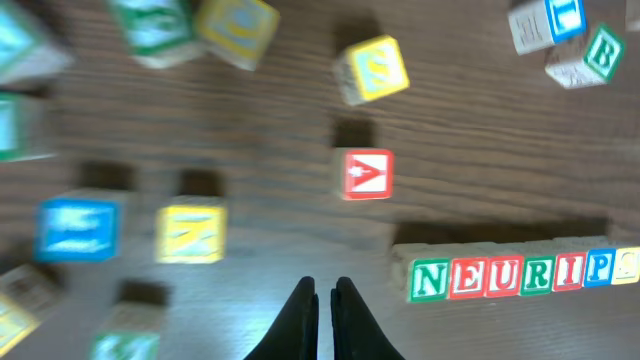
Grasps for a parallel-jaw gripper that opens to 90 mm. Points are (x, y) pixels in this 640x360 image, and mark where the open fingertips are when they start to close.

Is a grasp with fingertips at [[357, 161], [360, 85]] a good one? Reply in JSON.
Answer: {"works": false, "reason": "finger_hits_object"}

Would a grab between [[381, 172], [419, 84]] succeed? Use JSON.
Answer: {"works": false, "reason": "finger_hits_object"}

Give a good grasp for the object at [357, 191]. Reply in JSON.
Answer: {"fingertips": [[351, 207], [357, 133]]}

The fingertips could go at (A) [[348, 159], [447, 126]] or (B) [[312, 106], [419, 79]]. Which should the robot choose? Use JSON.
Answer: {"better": "B", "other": "misses"}

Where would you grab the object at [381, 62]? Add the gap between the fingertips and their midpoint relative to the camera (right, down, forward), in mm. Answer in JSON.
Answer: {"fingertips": [[318, 90], [405, 61]], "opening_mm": 63, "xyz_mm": [26, -67, 208]}

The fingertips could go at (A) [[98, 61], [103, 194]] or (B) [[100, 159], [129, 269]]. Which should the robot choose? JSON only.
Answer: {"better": "B", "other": "finger_hits_object"}

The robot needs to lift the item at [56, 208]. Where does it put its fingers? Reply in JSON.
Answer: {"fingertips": [[94, 154], [100, 279]]}

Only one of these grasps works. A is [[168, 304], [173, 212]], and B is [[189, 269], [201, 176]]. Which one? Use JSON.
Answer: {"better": "B", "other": "finger_hits_object"}

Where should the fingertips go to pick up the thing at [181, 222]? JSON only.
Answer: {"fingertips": [[149, 223], [242, 223]]}

